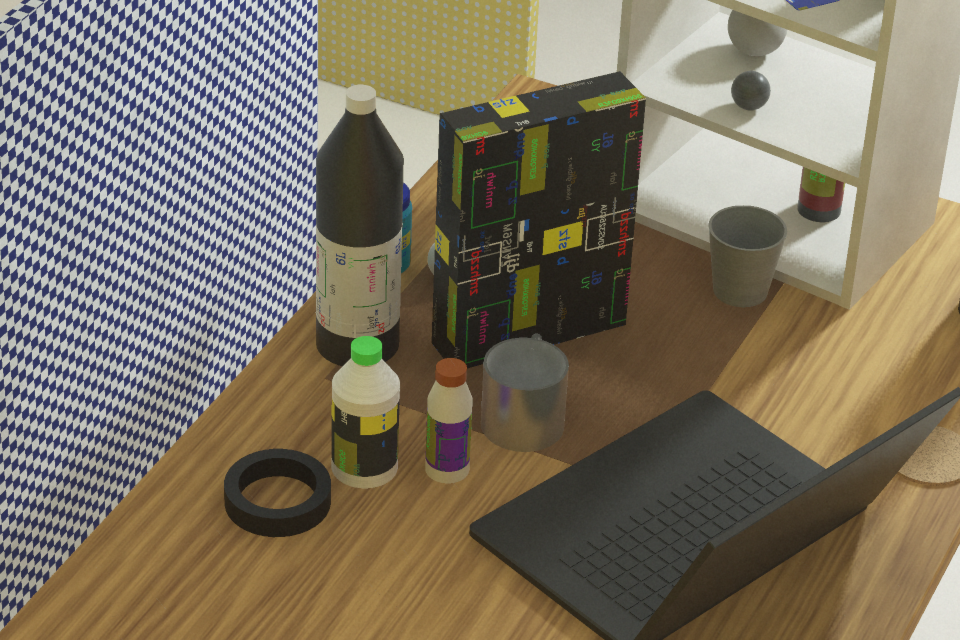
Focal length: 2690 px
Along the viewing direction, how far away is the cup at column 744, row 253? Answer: around 2.85 metres
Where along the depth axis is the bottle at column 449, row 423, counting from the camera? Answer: around 2.61 metres
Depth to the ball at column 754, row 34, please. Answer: around 2.96 metres
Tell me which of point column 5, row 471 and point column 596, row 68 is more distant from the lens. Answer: point column 596, row 68
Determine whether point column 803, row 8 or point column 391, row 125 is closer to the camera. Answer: point column 803, row 8
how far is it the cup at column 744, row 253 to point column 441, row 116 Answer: around 0.39 metres
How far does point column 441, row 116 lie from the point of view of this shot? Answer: around 2.66 metres
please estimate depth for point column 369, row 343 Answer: around 2.58 metres
